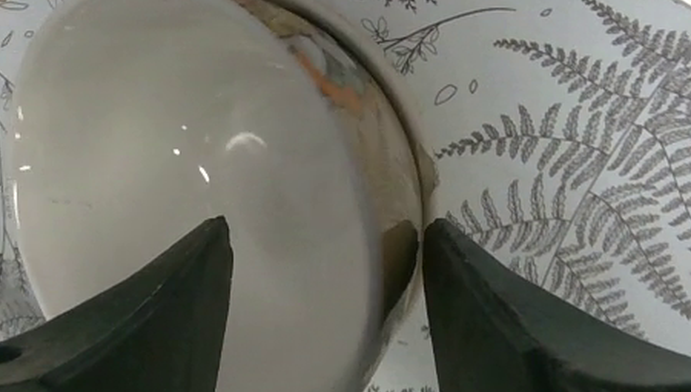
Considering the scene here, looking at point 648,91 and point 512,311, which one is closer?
point 512,311

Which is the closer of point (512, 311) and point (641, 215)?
point (512, 311)

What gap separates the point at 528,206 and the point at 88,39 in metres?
0.142

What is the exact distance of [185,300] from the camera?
10.5 centimetres

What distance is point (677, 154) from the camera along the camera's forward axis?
20.2 cm

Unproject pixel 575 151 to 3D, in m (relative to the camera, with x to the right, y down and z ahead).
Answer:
(0.072, -0.014, 0.209)

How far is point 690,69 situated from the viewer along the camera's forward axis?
194mm

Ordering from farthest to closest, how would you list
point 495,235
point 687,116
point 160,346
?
point 495,235, point 687,116, point 160,346

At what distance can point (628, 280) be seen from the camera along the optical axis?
0.217 m

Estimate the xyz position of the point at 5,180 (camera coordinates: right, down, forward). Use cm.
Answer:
(-13.9, -0.6, 26.6)

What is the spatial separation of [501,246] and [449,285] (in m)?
0.111

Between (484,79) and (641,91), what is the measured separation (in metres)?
0.046

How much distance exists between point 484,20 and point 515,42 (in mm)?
12

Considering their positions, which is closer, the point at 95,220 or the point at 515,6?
the point at 95,220

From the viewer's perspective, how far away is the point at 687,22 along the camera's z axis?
0.190m

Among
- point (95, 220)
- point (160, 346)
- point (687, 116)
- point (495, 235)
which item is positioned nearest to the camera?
point (160, 346)

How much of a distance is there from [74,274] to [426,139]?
0.114 m

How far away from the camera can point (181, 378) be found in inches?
4.05

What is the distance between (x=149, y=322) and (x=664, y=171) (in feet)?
0.560

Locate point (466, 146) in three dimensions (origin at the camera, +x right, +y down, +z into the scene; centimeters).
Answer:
(3.9, -1.6, 21.6)

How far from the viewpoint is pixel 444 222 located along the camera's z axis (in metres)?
0.138

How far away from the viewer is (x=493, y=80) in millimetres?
208

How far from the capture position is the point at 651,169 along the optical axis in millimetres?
205
